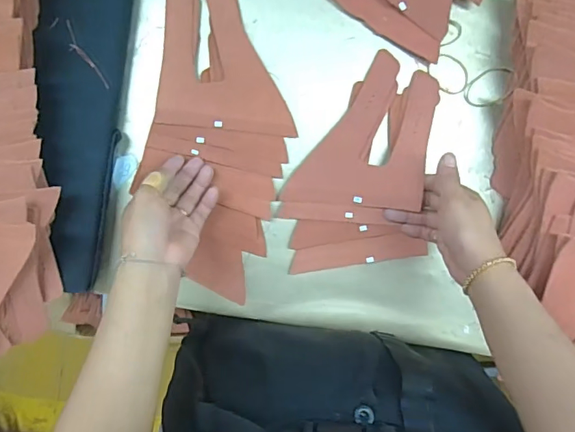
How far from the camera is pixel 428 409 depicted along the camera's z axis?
37.3 centimetres

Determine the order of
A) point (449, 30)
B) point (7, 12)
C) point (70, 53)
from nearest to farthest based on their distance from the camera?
point (7, 12) < point (70, 53) < point (449, 30)

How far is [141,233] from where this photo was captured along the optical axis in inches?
15.56

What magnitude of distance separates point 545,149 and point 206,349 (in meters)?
0.40

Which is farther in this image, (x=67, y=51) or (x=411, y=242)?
(x=411, y=242)

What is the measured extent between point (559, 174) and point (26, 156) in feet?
1.70

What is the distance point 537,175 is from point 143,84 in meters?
0.42

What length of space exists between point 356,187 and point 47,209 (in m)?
0.32

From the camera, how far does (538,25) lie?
0.47 meters

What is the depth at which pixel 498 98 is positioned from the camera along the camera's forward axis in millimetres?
532

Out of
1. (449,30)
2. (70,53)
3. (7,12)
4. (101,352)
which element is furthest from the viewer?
(449,30)

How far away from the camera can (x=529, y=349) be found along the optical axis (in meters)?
0.38

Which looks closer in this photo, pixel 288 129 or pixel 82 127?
pixel 82 127

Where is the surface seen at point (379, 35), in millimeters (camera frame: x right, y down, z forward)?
(96, -193, 511)

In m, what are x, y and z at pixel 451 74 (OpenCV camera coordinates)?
(0.174, -0.152, 0.523)

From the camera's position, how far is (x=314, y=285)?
1.769 feet

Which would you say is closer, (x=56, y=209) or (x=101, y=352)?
(x=101, y=352)

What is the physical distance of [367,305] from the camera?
536 mm

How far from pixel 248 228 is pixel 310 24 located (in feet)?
0.76

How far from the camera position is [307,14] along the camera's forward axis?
1.666 feet

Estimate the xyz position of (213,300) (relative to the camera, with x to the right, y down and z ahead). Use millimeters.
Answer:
(-85, 95, 527)

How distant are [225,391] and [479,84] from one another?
1.348 ft

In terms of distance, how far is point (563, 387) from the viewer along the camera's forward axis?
0.36 m
